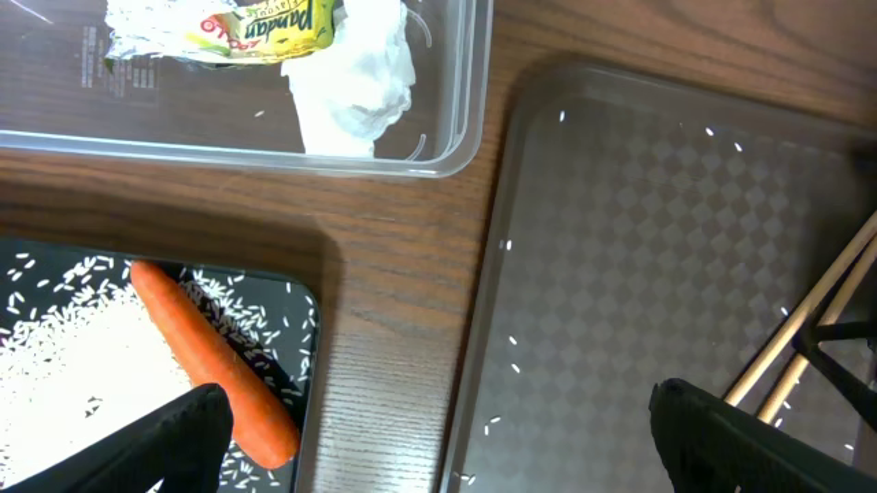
Gripper-frame vertical error to the white tissue at (351,81)? Use mm. Reply in plain English.
Moving 46 mm up aligns it.

does the gripper need to shift right to line up with the white tissue at (351,81)
Answer yes or no.
no

Estimate how far the carrot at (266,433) sits to the left or right of the gripper tips. Use mm. Reply in plain English.
That's 97 mm to the left.

